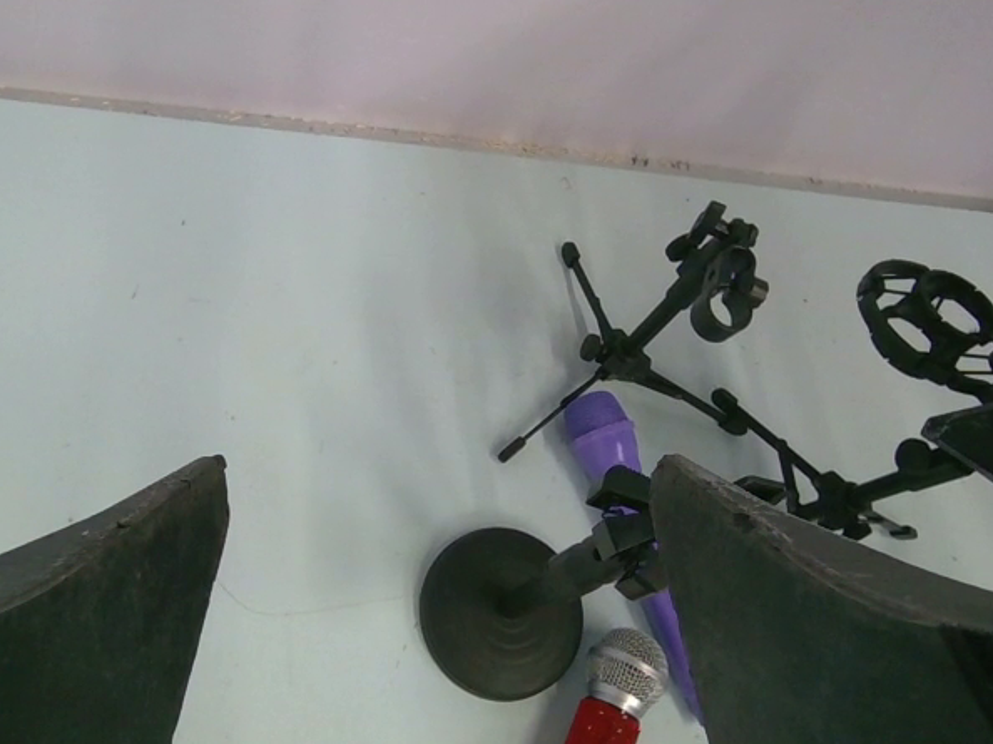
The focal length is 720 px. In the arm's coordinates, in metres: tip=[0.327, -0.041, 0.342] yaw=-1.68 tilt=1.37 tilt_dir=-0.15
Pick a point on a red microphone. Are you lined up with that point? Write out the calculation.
Red microphone: pixel (626, 659)
Where the gripper would land if lowered straight down: (321, 666)
Error right in the picture ~ 0.182 m
Error up in the picture ~ 0.004 m
Picture right, in the arm's axes = (cos(yaw), sin(yaw)) = (cos(-1.68), sin(-1.68)) = (-0.109, -0.994)
Picture up, in the arm's axes = (-sin(yaw), cos(yaw)) = (0.994, -0.109)
Move = error right * picture right + error up * picture up = 0.182 * (-0.109, -0.994) + 0.004 * (0.994, -0.109) = (-0.016, -0.181) m
Target = tip + move = (0.327, -0.041) + (-0.016, -0.181) = (0.311, -0.222) m
Distance to move = sqrt((-0.016)**2 + (-0.181)**2) = 0.182 m
Lined up (within 0.02 m)? 0.182 >= 0.02, so no
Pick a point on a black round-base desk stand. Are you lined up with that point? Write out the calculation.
Black round-base desk stand: pixel (502, 589)
Where the gripper would land if lowered straight down: (321, 666)
Error right in the picture ~ 0.111 m
Error up in the picture ~ 0.047 m
Picture right, in the arm's axes = (cos(yaw), sin(yaw)) = (cos(-1.68), sin(-1.68)) = (-0.109, -0.994)
Picture up, in the arm's axes = (-sin(yaw), cos(yaw)) = (0.994, -0.109)
Move = error right * picture right + error up * picture up = 0.111 * (-0.109, -0.994) + 0.047 * (0.994, -0.109) = (0.035, -0.115) m
Target = tip + move = (0.327, -0.041) + (0.035, -0.115) = (0.362, -0.156) m
Distance to move = sqrt(0.035**2 + (-0.115)**2) = 0.120 m
Lined up (within 0.02 m)? 0.120 >= 0.02, so no
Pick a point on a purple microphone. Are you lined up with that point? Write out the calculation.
Purple microphone: pixel (595, 422)
Where the gripper would land if lowered straight down: (321, 666)
Error right in the picture ~ 0.177 m
Error up in the picture ~ 0.162 m
Picture right, in the arm's axes = (cos(yaw), sin(yaw)) = (cos(-1.68), sin(-1.68)) = (-0.109, -0.994)
Picture up, in the arm's axes = (-sin(yaw), cos(yaw)) = (0.994, -0.109)
Move = error right * picture right + error up * picture up = 0.177 * (-0.109, -0.994) + 0.162 * (0.994, -0.109) = (0.142, -0.194) m
Target = tip + move = (0.327, -0.041) + (0.142, -0.194) = (0.469, -0.235) m
Distance to move = sqrt(0.142**2 + (-0.194)**2) = 0.240 m
Lined up (within 0.02 m)? 0.240 >= 0.02, so no
